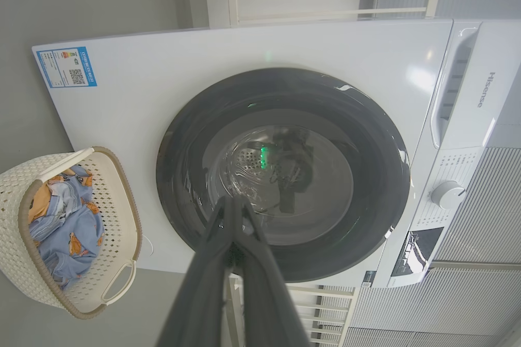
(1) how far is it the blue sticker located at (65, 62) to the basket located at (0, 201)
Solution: 252 millimeters
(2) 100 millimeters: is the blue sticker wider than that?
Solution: no
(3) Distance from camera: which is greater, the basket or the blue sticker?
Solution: the blue sticker
